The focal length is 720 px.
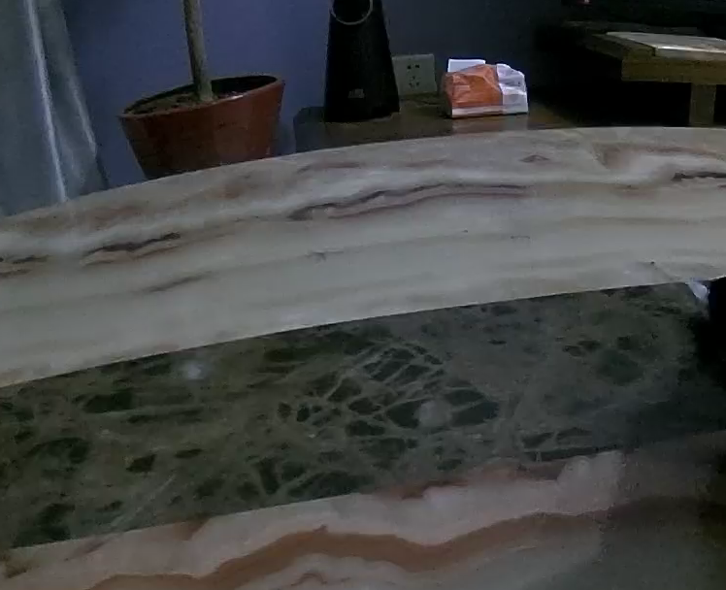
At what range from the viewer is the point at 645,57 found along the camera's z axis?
99.9 centimetres

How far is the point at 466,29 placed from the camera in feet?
4.50

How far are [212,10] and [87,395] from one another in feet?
4.04

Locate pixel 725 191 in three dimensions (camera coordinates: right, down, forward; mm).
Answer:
(218, -72, 405)

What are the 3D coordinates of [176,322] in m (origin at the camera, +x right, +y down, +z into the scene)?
(-0.082, 0.010, 0.311)

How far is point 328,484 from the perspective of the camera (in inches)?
7.94

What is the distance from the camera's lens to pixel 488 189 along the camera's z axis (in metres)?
0.42

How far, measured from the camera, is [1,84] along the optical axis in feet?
3.23

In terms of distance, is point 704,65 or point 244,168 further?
point 704,65

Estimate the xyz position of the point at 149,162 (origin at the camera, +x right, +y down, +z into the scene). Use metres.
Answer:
(-0.314, -0.202, 1.021)

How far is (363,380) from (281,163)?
0.31 m

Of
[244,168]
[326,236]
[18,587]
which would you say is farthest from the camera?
[244,168]

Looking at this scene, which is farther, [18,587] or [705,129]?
[705,129]

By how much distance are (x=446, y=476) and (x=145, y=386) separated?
127mm

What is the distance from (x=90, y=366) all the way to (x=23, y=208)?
89.6 centimetres

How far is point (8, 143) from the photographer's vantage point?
3.339ft

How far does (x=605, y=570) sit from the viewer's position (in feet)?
0.52

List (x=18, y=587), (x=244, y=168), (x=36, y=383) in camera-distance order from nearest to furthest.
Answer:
(x=18, y=587)
(x=36, y=383)
(x=244, y=168)

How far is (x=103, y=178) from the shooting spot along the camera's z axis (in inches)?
45.71

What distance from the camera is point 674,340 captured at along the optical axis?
253 millimetres

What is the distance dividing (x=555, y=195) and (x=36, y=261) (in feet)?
1.03

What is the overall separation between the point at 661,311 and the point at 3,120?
1.04 m

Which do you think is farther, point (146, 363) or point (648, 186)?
point (648, 186)
